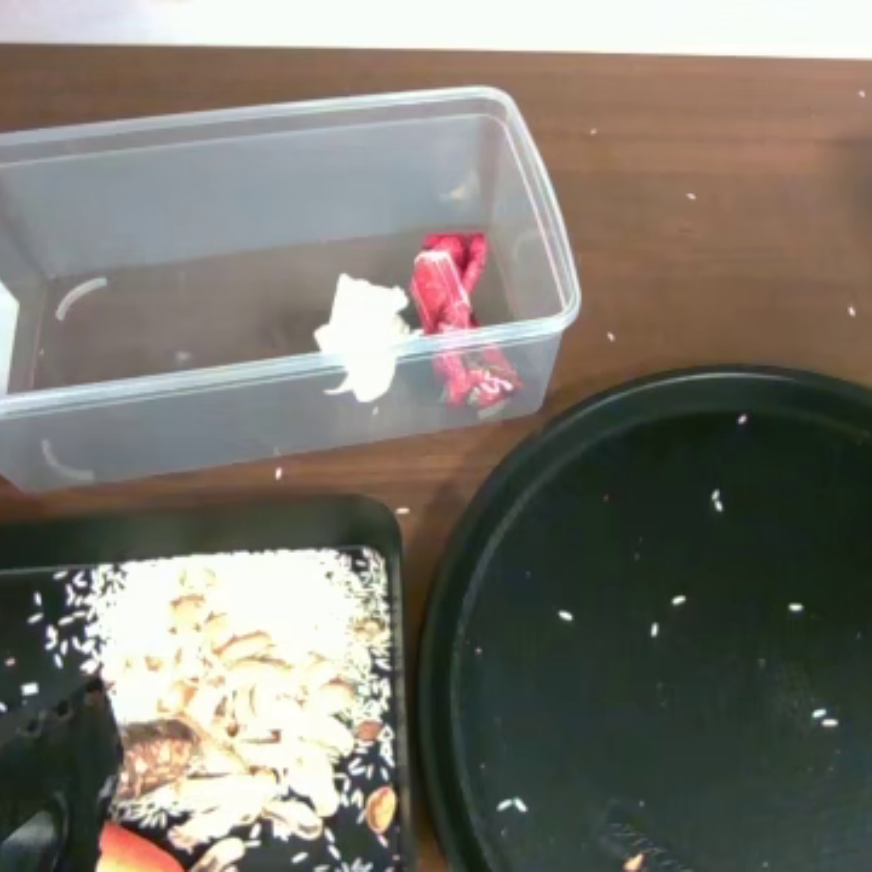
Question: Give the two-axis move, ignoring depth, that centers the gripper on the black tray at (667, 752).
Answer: Right by 7.5 centimeters, then down by 21.9 centimeters.

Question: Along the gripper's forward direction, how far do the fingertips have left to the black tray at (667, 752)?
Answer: 19.2 centimeters.

